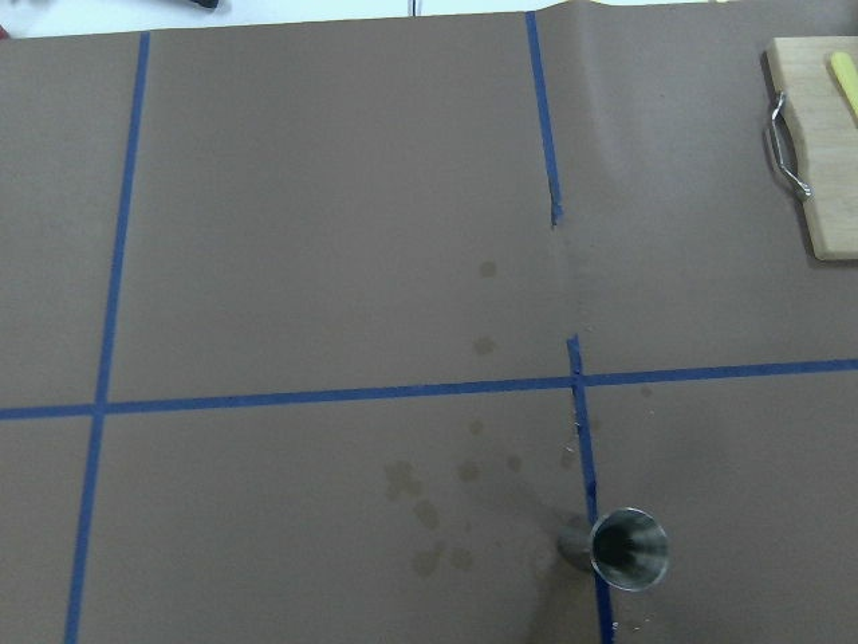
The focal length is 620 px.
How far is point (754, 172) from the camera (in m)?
0.59
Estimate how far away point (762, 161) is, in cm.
59.6
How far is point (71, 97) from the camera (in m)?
0.62
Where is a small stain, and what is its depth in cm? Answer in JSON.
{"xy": [426, 513], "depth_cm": 49.7}
